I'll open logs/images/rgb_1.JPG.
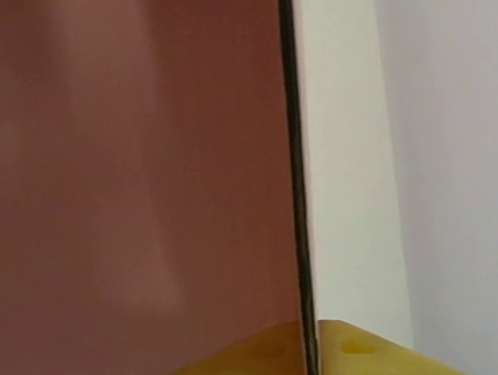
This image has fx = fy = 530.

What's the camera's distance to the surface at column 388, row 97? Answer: Somewhere near 0.513 meters.
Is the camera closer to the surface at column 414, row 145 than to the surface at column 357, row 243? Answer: no
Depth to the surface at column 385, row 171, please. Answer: Around 0.501 meters.
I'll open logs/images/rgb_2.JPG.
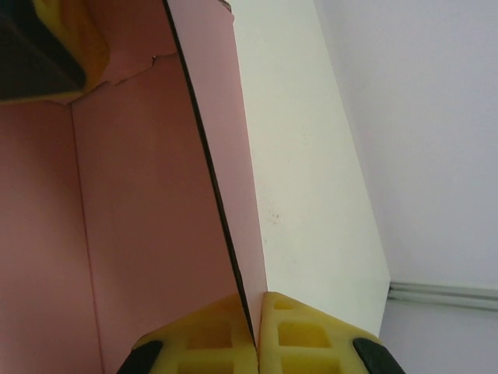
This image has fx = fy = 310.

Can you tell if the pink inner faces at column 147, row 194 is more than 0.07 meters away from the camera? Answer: yes
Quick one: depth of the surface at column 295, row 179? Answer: Depth: 0.330 meters.
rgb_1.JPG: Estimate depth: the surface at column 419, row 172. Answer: About 0.535 meters.
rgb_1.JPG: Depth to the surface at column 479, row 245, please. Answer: Somewhere near 0.541 meters.
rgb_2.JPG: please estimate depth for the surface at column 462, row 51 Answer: 0.390 meters.
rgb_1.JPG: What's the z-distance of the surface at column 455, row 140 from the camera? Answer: It's about 0.501 meters away.
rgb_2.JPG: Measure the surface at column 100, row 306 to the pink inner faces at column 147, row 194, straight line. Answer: It comes to 0.063 meters.
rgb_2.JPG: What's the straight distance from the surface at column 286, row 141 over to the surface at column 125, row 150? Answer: About 0.200 meters apart.
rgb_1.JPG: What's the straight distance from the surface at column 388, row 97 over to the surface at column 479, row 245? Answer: Somewhere around 0.187 meters.
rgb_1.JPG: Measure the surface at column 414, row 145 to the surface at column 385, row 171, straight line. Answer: I'd say 0.051 meters.
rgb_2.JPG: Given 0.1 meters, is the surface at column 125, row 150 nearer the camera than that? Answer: no
